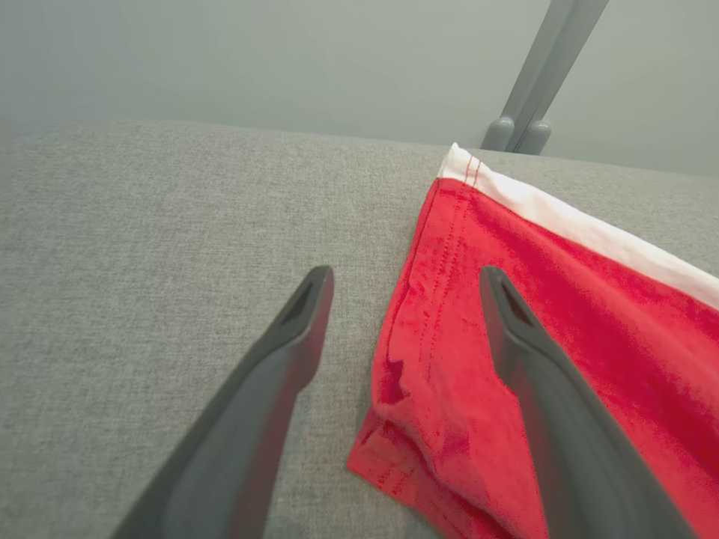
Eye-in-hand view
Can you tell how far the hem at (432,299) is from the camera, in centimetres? About 15.9 cm from the camera.
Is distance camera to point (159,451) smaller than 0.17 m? Yep
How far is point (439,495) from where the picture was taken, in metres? Close to 0.118 m.
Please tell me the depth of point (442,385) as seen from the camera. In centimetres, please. Depth: 13.4 cm.
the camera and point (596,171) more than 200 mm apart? Yep
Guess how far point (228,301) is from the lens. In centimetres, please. Somewhere near 16.1 cm.
